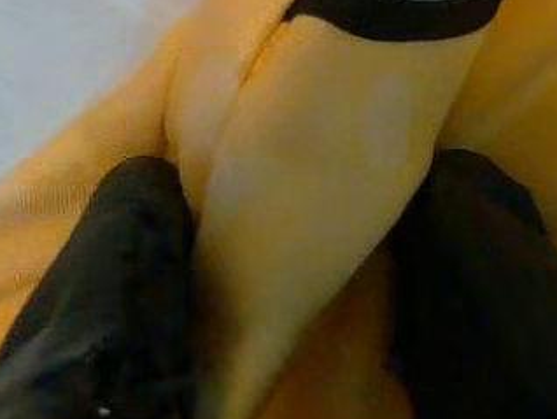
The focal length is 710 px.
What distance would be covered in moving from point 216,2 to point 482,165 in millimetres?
36

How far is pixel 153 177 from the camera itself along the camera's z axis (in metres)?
0.080

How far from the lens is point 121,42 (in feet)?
0.320

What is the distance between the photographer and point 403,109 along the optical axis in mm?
75

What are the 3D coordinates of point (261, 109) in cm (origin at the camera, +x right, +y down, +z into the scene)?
(-0.2, -1.0, 7.3)

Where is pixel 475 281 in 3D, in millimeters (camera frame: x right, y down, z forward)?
(19, 7, 70)

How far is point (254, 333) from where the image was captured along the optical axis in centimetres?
7.7

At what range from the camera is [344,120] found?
0.241ft

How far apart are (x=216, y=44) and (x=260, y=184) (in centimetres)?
1.7

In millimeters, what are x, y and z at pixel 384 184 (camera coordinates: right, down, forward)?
(11, -3, 77)

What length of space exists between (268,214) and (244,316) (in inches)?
0.45

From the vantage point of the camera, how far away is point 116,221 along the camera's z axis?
2.89 inches

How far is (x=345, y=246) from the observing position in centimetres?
7.7

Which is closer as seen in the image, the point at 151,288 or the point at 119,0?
the point at 151,288

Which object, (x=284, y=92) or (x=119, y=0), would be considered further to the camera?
(x=119, y=0)

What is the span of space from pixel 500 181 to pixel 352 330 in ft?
0.078

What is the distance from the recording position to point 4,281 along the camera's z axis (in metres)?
0.094

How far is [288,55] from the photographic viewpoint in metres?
0.072

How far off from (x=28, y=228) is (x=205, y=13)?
0.124ft
